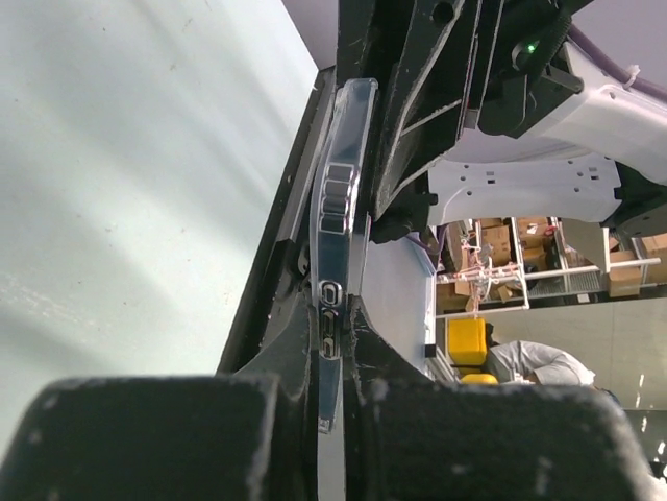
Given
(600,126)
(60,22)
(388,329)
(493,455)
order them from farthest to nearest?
(388,329)
(600,126)
(60,22)
(493,455)

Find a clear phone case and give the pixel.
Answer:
(344, 157)

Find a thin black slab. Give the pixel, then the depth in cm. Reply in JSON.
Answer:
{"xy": [336, 256], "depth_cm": 10.7}

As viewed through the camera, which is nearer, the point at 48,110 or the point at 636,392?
the point at 48,110

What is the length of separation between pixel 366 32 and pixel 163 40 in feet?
0.839

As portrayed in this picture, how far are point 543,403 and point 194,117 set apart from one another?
38.0 centimetres

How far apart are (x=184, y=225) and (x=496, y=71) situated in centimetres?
25.5

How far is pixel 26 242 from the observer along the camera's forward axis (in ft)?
0.737

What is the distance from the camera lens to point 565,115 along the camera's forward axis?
0.303 m

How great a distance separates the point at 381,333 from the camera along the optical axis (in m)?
0.658

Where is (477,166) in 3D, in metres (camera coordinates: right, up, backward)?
(0.155, 0.096, -0.446)

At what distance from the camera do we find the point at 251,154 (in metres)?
0.428

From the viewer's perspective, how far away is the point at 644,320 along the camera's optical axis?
357.9 cm

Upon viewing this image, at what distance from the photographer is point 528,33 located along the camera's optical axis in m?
0.247

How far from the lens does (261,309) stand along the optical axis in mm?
405

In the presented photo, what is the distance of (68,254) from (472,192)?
371mm

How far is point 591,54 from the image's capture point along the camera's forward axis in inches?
11.91

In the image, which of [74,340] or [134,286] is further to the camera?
[134,286]

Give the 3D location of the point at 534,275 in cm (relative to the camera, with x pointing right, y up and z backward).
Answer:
(175.5, -18.9, -361.1)
